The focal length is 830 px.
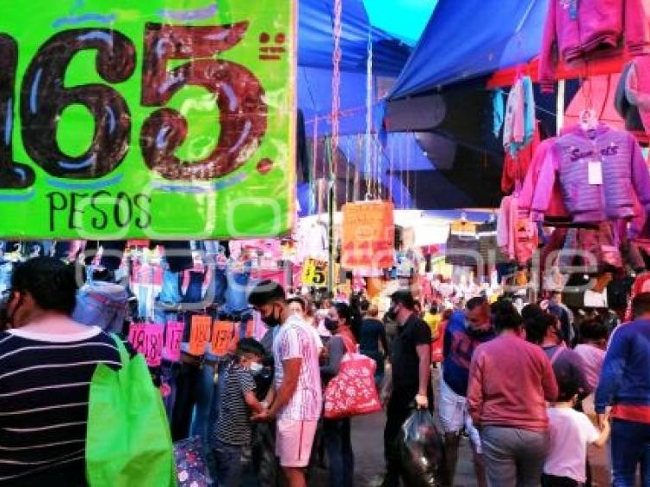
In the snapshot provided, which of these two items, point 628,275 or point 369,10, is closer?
point 628,275

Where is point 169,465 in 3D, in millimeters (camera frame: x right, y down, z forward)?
(-483, 687, 2582)

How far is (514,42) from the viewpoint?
781cm

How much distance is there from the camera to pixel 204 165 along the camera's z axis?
4.05m

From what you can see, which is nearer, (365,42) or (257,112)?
(257,112)

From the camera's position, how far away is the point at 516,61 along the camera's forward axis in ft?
25.6

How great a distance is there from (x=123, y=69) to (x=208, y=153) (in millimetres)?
586

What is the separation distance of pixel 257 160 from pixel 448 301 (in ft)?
61.5

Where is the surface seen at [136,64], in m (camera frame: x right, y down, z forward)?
(-0.92, -0.87, 4.06)

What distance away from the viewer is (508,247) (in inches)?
325

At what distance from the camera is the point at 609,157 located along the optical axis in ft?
19.3

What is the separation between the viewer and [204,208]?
4023 mm

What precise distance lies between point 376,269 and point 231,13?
24.7 ft

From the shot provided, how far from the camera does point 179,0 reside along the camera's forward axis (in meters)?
4.09

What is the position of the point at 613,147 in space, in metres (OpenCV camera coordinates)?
(2.04, -0.68, 5.92)

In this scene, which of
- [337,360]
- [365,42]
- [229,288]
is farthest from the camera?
[365,42]

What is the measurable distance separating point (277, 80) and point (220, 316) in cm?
413

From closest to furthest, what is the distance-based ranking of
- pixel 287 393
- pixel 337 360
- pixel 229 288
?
1. pixel 287 393
2. pixel 337 360
3. pixel 229 288

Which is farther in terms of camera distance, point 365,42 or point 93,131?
point 365,42

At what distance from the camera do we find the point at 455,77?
318 inches

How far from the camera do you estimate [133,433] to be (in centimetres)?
254

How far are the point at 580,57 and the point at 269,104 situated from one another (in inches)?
112

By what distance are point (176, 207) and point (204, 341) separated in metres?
3.39
